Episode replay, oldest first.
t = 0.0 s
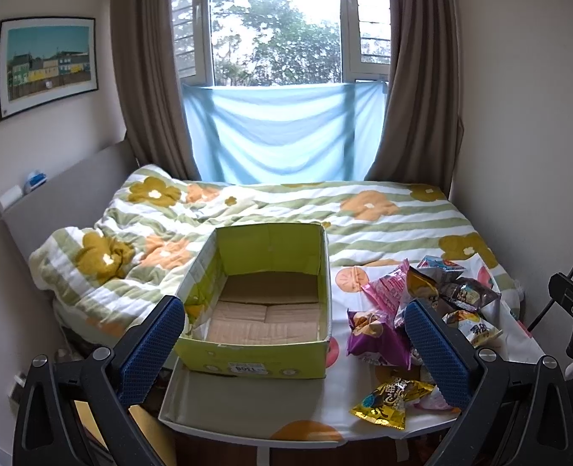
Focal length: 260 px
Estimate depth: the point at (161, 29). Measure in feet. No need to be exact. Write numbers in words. four feet
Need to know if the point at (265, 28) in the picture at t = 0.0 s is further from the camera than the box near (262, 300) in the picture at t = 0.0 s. yes
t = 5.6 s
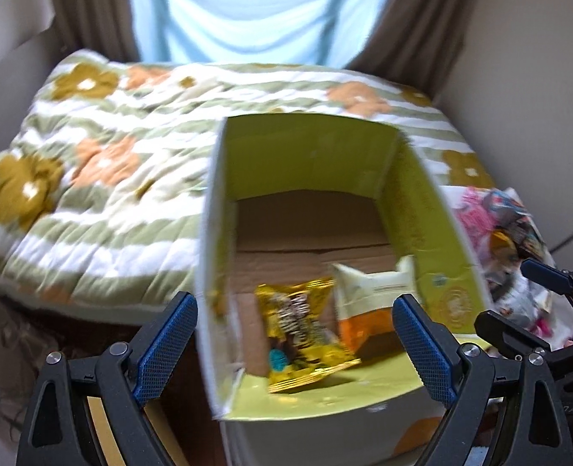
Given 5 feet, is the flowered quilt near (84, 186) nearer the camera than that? yes
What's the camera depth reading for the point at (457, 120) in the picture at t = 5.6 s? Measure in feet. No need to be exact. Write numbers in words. four feet
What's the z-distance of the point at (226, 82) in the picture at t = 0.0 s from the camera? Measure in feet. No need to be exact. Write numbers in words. five feet
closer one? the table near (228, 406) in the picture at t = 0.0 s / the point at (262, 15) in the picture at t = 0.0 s the table near (228, 406) in the picture at t = 0.0 s
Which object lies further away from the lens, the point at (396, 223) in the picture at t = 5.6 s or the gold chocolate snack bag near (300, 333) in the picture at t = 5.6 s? the point at (396, 223) in the picture at t = 5.6 s
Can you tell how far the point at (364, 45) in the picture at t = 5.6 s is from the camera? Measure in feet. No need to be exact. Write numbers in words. four feet
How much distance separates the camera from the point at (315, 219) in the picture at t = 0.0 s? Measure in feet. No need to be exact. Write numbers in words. five feet
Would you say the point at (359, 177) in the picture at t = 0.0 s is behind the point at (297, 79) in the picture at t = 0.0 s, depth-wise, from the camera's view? yes
